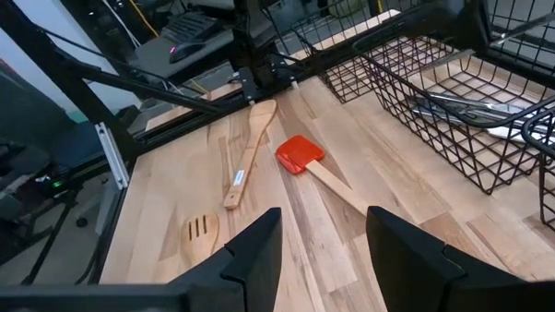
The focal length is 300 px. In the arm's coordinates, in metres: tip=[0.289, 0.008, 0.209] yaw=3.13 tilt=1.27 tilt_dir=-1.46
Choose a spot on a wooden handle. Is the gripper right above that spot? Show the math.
Wooden handle: pixel (314, 166)
Where the gripper would land: below the picture
Gap right in the picture ≈ -0.066 m
Gap up in the picture ≈ 0.286 m
Picture right, in the arm's axes = (cos(yaw), sin(yaw)) = (cos(3.13), sin(3.13)) = (-1.000, 0.012)
Picture up, in the arm's axes = (-sin(yaw), cos(yaw)) = (-0.012, -1.000)
Move = gap right × picture right + gap up × picture up = -0.066 × (-1.000, 0.012) + 0.286 × (-0.012, -1.000) = (0.063, -0.287) m
New position = tip + move = (0.289, 0.008) + (0.063, -0.287) = (0.352, -0.279) m
Distance to move = √(0.063² + (-0.287)²) = 0.294 m
Lined up (within 0.02 m)? 0.294 ≥ 0.02, so no
